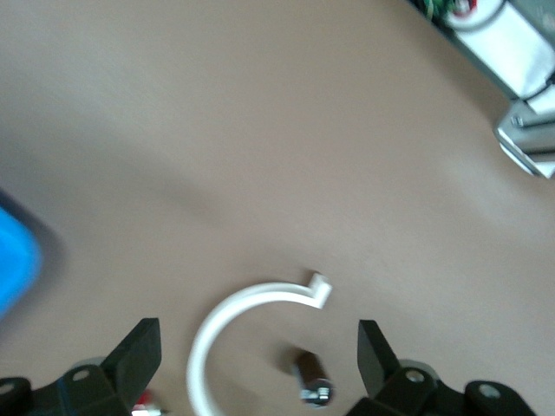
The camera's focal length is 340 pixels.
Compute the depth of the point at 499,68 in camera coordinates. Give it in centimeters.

33.7cm

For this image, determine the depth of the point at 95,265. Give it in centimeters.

30.4cm

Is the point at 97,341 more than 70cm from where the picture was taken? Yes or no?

no

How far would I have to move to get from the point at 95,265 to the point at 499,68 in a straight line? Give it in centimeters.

43.6cm

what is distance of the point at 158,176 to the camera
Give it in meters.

0.305m

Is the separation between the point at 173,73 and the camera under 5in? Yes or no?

no

